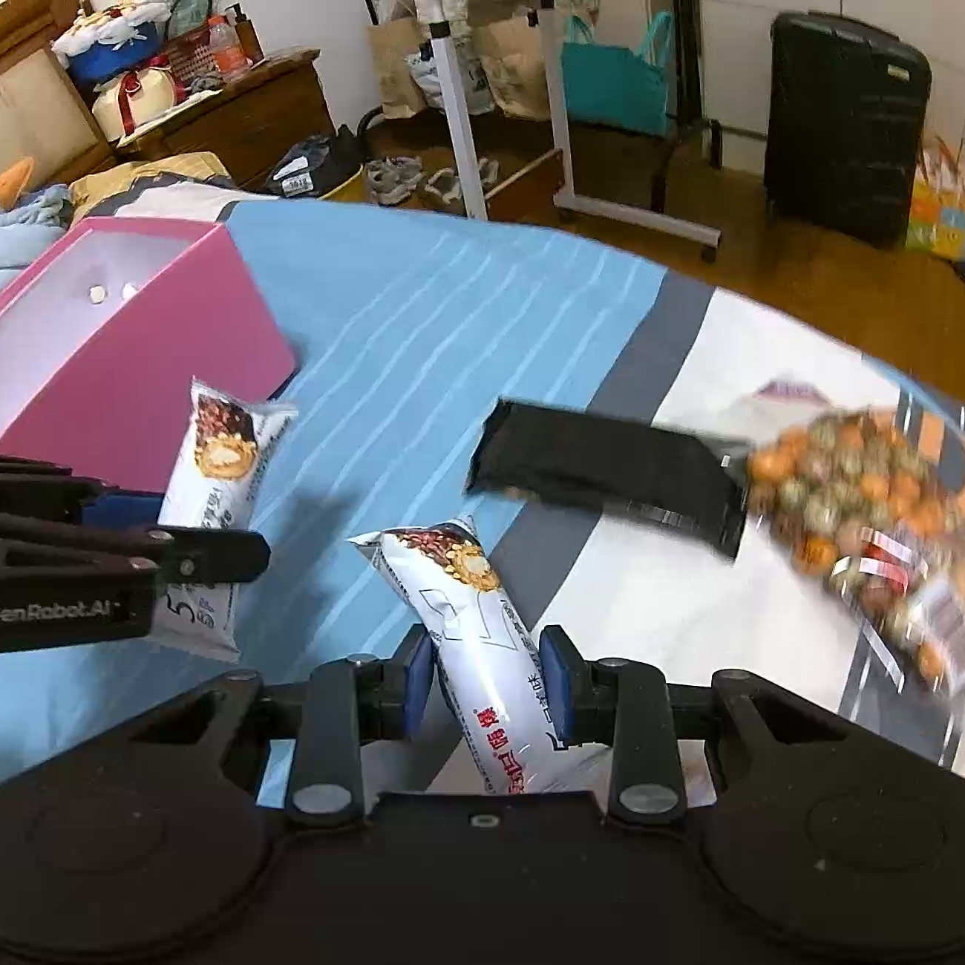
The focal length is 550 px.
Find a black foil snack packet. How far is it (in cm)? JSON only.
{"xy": [585, 460], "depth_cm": 23.5}
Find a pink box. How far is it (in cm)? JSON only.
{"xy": [73, 380], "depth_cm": 19.9}
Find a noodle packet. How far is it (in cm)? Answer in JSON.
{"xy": [485, 655], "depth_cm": 13.3}
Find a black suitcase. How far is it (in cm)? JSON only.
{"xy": [865, 159], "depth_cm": 78.9}
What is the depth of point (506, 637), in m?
0.137
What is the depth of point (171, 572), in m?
0.139
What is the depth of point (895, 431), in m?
0.206
